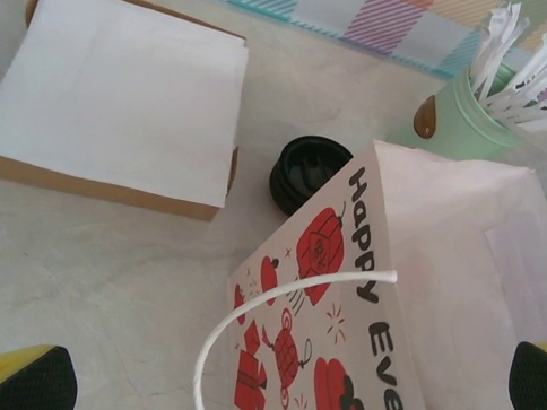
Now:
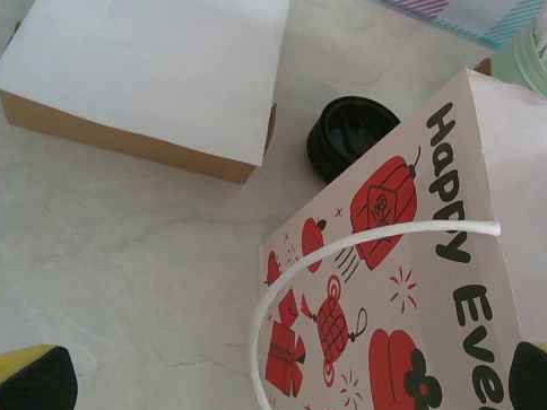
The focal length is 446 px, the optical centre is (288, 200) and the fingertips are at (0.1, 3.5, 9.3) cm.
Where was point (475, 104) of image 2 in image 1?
[381, 171]
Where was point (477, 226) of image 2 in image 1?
[379, 275]
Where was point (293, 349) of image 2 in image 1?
[256, 375]
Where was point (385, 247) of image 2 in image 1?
[323, 286]
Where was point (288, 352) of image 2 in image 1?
[253, 379]
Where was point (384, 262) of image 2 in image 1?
[322, 299]
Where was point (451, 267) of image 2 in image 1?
[367, 306]
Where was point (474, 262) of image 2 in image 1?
[381, 303]
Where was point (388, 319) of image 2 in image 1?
[326, 349]
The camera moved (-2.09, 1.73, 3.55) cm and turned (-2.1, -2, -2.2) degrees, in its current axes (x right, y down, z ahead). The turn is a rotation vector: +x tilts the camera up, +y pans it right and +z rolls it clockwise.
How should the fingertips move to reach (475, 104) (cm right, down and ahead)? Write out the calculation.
Same point in image 1: (381, 171)
Lens distortion: small
Corrected for the turn = (381, 171) rotated by (2.1, 2, 2.2) degrees = (399, 158)
Shift in x = 399 − 475 = -76 px
Pixels from centre = 399 − 288 = 111 px
Depth = (focal length × move right − pixels from centre × move ahead) ÷ shift = (446 × (-2.09) − 111 × 3.55) ÷ (-76) = (-932.14 − 394.05) ÷ (-76) = -1326.19 ÷ (-76) = 17.4 cm
Right of the camera = (x − centre x) × depth ÷ focal length = (475 − 288) × 17.4 ÷ 446 = 7.3 cm
Down from the camera = (y − centre y) × depth ÷ focal length = (104 − 200) × 17.4 ÷ 446 = -3.7 cm
From the fingertips = (right, down, depth) − fingertips = (7.3, -3.7, 17.4) − (0.1, 3.5, 9.3) = (7.2, -7.2, 8.1) cm
Between the fingers? no
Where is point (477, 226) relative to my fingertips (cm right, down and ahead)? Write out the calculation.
Same point in image 1: (379, 275)
Lens distortion: small
Corrected for the turn = (379, 275) rotated by (2.1, 2, 2.2) degrees = (392, 263)
Shift in x = 392 − 477 = -85 px
Pixels from centre = 392 − 288 = 104 px
Depth = (focal length × move right − pixels from centre × move ahead) ÷ shift = (446 × (-2.09) − 104 × 3.55) ÷ (-85) = (-932.14 − 369.2) ÷ (-85) = -1301.34 ÷ (-85) = 15.3 cm
Right of the camera = (x − centre x) × depth ÷ focal length = (477 − 288) × 15.3 ÷ 446 = 6.5 cm
Down from the camera = (y − centre y) × depth ÷ focal length = (226 − 200) × 15.3 ÷ 446 = 0.9 cm
From the fingertips = (right, down, depth) − fingertips = (6.5, 0.9, 15.3) − (0.1, 3.5, 9.3) = (6.4, -2.6, 6.0) cm
Between the fingers? no
